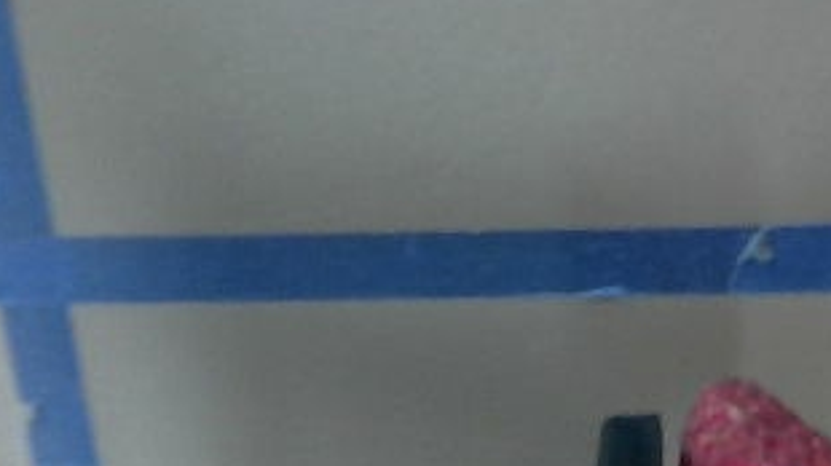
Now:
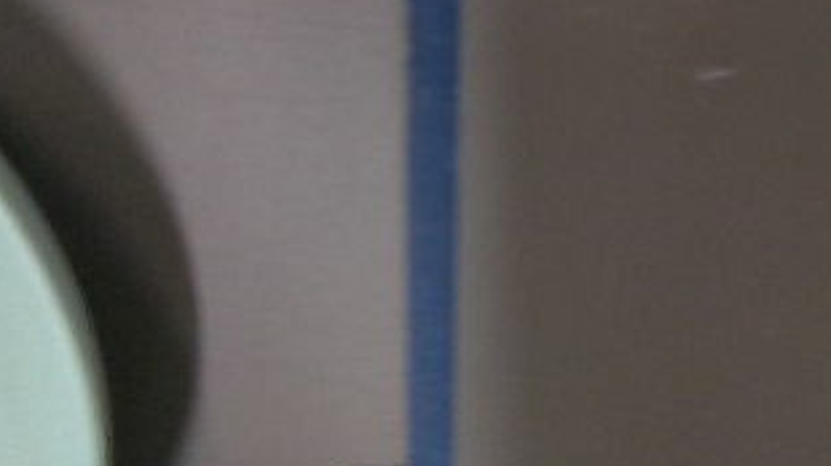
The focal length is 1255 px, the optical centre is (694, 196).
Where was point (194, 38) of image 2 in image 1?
out of view
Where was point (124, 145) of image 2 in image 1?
out of view
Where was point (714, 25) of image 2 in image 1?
out of view
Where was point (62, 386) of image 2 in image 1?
out of view
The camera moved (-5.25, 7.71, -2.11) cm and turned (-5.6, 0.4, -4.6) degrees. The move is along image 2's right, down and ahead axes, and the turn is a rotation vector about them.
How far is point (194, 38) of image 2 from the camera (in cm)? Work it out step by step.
In image 1: out of view, so can't triangulate
Estimated depth ≈ 22.1 cm
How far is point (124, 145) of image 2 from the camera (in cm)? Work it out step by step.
In image 1: out of view, so can't triangulate
Estimated depth ≈ 23.0 cm
